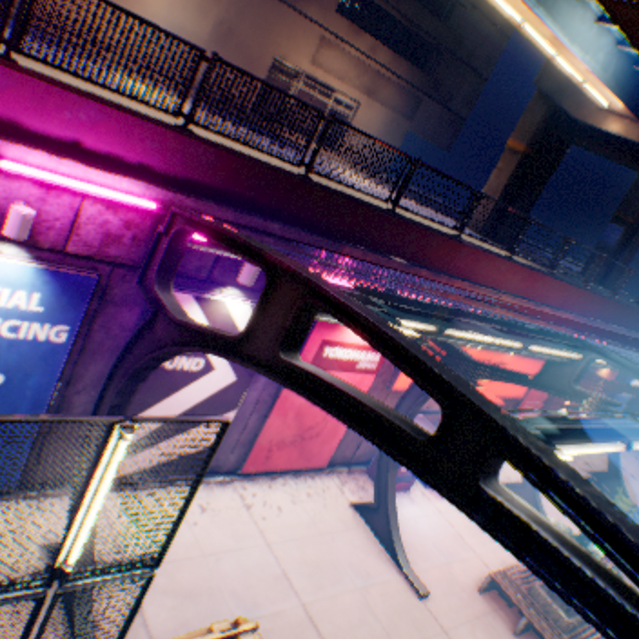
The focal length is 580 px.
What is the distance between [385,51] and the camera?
110ft

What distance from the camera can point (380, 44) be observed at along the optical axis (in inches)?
1303

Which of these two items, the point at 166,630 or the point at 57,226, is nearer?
the point at 57,226

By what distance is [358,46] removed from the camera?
1279 inches

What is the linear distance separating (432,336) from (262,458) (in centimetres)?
724

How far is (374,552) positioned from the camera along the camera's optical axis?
13.9m

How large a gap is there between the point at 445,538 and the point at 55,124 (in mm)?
13218

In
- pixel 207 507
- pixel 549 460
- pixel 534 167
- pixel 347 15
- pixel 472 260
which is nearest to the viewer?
pixel 549 460

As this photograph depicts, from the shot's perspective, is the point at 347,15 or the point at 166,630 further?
the point at 347,15

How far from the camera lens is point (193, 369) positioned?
457 inches

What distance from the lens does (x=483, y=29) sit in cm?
3602

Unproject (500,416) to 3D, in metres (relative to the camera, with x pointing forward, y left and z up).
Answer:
(4.39, -1.41, -0.74)

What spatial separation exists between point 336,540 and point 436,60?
32.0m

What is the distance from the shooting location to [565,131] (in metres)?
26.9

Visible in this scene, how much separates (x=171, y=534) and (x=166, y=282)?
11.6 ft

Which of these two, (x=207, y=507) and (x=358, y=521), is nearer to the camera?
(x=207, y=507)

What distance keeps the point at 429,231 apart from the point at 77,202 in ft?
24.1

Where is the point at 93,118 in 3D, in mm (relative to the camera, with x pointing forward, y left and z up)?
(8458, 3102, 2829)

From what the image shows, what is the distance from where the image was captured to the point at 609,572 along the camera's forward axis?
372 cm

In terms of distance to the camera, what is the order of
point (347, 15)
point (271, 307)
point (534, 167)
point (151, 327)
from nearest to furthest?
point (271, 307), point (151, 327), point (534, 167), point (347, 15)

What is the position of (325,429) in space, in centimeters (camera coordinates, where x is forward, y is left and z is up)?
(1481, -24, -273)

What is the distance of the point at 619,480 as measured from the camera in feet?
76.0

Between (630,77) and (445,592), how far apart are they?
19.8m
